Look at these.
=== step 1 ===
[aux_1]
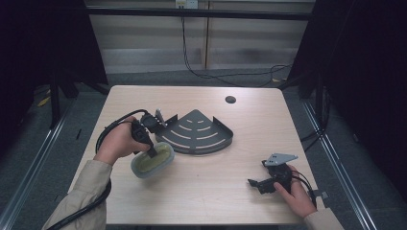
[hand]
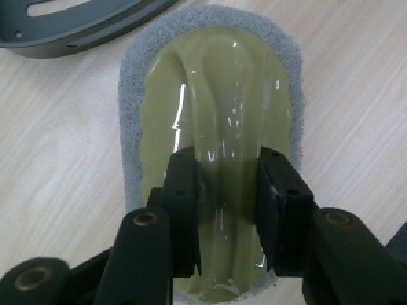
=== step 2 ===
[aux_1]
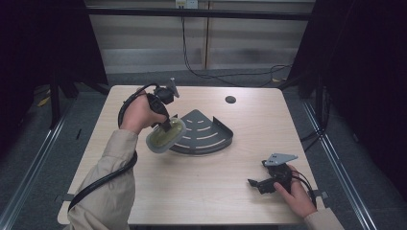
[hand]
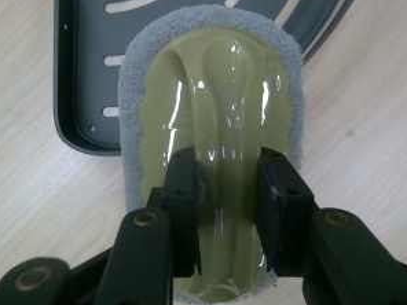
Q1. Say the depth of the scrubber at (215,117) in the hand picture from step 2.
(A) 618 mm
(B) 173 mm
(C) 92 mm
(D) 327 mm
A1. C

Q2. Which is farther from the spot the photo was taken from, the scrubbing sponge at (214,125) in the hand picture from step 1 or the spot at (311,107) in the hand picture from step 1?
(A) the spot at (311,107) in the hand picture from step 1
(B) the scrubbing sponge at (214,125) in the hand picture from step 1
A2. A

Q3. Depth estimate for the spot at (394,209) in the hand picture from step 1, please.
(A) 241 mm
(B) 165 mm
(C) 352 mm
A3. A

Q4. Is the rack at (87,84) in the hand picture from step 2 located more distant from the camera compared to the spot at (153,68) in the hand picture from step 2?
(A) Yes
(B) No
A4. A

